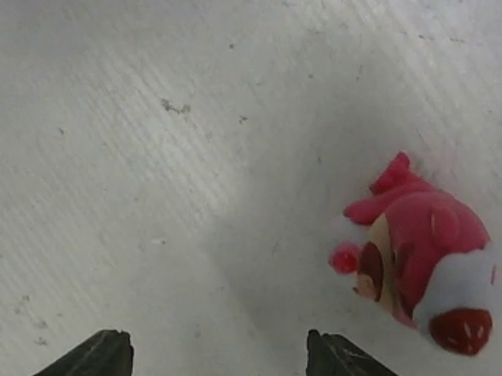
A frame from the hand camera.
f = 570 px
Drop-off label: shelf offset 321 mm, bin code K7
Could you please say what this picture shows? A small pink, white and tan toy lies on a scuffed pale surface, with two dark gripper tips at the bottom edge.
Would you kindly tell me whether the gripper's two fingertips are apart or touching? They are apart.
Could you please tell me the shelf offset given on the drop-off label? 321 mm
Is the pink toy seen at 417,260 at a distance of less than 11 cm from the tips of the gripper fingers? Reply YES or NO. YES.
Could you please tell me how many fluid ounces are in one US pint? There are 16 US fluid ounces in one US pint.
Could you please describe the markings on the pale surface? The pale surface has faint streaks and scattered small dark specks.
